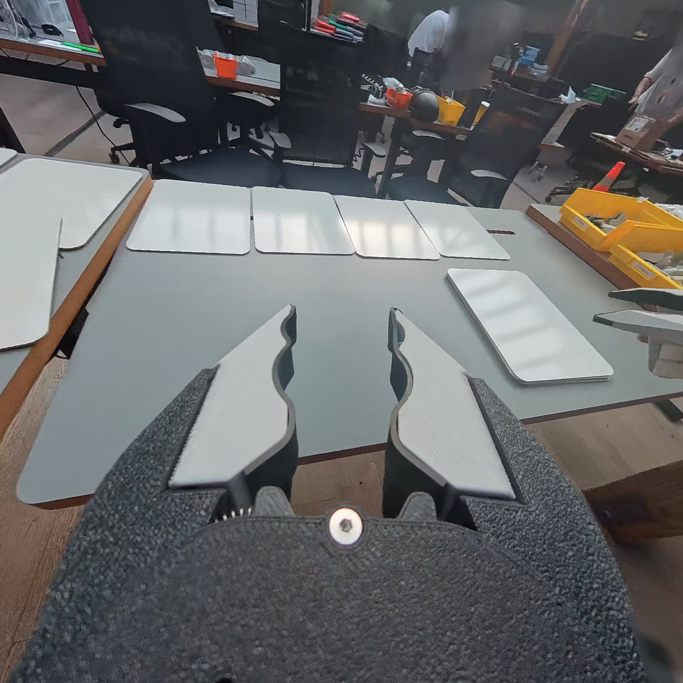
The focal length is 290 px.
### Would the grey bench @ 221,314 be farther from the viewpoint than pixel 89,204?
Nope.

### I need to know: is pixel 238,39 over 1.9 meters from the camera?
Yep.

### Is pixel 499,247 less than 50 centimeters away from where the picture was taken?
Nope.

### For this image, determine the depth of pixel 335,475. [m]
About 1.045 meters.

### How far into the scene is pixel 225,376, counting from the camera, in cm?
About 9.2 centimeters.

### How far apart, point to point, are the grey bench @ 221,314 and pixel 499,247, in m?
About 0.791 meters.

